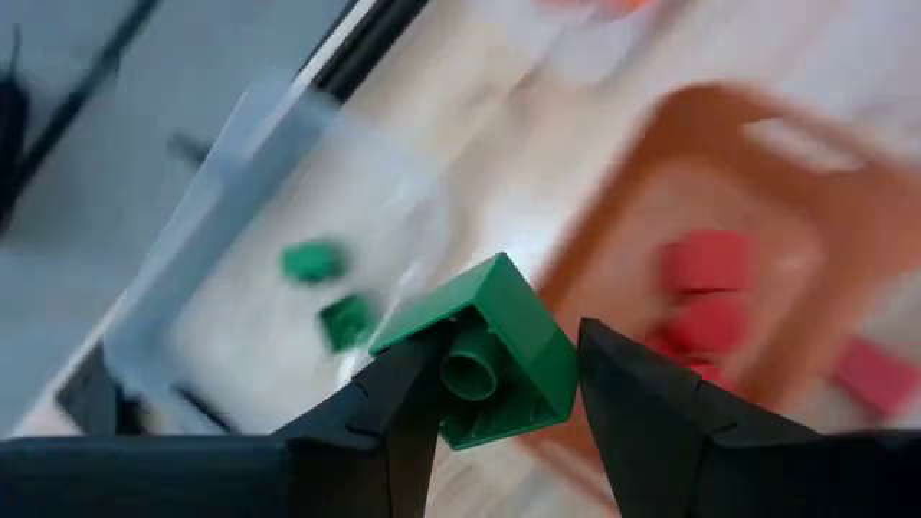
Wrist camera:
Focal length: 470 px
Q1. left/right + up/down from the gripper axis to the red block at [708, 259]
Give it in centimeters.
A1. Move 11.4 cm to the right and 2.3 cm down.

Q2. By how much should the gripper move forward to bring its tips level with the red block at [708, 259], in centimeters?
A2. Looks like 12.7 cm.

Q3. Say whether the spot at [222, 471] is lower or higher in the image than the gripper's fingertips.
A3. The spot at [222, 471] is lower in the image.

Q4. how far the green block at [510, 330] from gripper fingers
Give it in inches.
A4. Something like 0.9 in.

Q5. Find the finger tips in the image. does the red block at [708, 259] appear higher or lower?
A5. The red block at [708, 259] is higher in the image.

